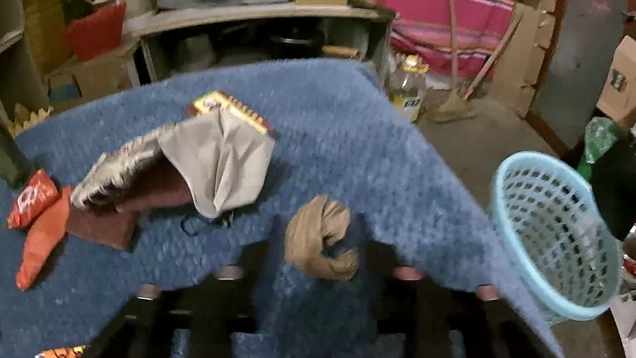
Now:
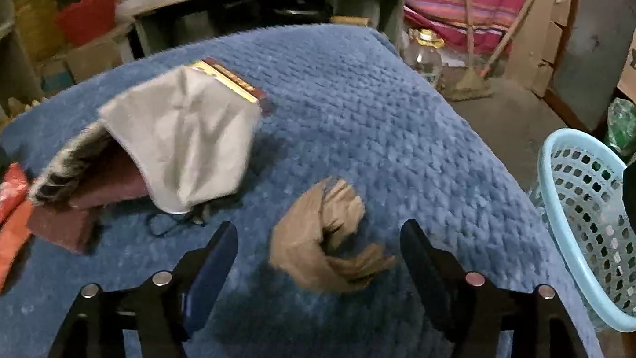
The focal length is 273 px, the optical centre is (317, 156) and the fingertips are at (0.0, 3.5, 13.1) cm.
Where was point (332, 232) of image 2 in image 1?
[329, 238]
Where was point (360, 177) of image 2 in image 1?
[345, 192]
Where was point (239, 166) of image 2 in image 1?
[259, 183]
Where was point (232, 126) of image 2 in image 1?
[255, 154]
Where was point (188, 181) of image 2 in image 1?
[222, 193]
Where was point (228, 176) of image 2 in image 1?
[250, 190]
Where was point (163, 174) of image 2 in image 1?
[204, 187]
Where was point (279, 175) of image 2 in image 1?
[285, 190]
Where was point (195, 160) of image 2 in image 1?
[228, 178]
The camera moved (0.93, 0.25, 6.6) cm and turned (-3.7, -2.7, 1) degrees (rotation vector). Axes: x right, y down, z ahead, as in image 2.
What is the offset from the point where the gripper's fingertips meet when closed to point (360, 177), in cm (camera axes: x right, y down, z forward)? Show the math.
Match in image 1: (345, 192)
Lens distortion: small
Without the rotation = (345, 192) rotated by (3.7, 2.7, -1) degrees = (358, 174)
Parallax in y = 174 - 177 = -3 px, too small to triangulate
Estimated depth ≈ 18.5 cm
Right of the camera = (x - centre x) · depth / focal length = (360 - 317) · 18.5 / 273 = 2.9 cm
Down from the camera = (y - centre y) · depth / focal length = (177 - 156) · 18.5 / 273 = 1.4 cm
Offset = (right, down, depth) - fingertips = (2.9, 1.4, 18.5) - (0.0, 3.5, 13.1) = (2.9, -2.1, 5.4) cm
Between the fingers? no
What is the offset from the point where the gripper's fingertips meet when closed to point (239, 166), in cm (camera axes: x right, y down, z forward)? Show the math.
Match in image 1: (259, 183)
Lens distortion: small
Without the rotation = (259, 183) rotated by (3.7, 2.7, -1) degrees = (273, 166)
Parallax in x = 273 - 239 = 34 px
Pixels from centre = 273 - 317 = -44 px
Depth = (focal length · move right - pixels from centre · move ahead) / parallax = (273 · 0.93 - (-44) · 6.6) / 34 = (253.89 - (-290.4)) / 34 = 544.29 / 34 = 16.0 cm
Right of the camera = (x - centre x) · depth / focal length = (239 - 317) · 16.0 / 273 = -4.6 cm
Down from the camera = (y - centre y) · depth / focal length = (166 - 156) · 16.0 / 273 = 0.6 cm
Offset = (right, down, depth) - fingertips = (-4.6, 0.6, 16.0) - (0.0, 3.5, 13.1) = (-4.6, -2.9, 2.9) cm
Between the fingers? no
